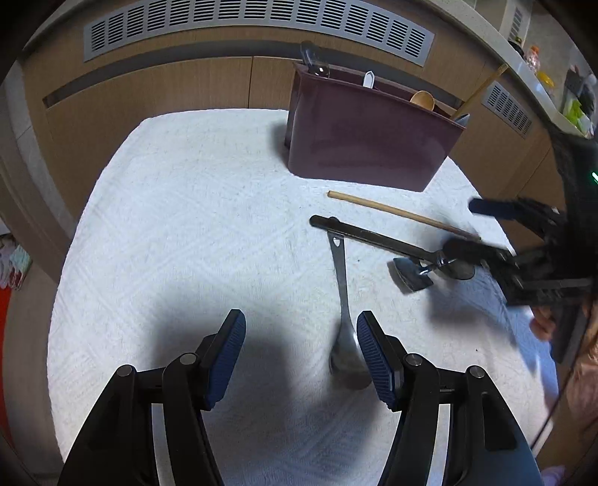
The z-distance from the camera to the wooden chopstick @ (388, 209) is 0.215m.
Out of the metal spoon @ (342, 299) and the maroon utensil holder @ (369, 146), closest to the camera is the metal spoon.
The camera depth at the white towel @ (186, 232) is 0.160m.
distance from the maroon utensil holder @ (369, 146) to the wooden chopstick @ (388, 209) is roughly 0.065m
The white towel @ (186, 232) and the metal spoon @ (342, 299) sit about 0.125m from each other.
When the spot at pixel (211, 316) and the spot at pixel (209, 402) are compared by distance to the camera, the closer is the spot at pixel (209, 402).
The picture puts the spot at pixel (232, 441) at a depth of 0.090m.
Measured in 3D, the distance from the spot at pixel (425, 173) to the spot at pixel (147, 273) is 0.292m.
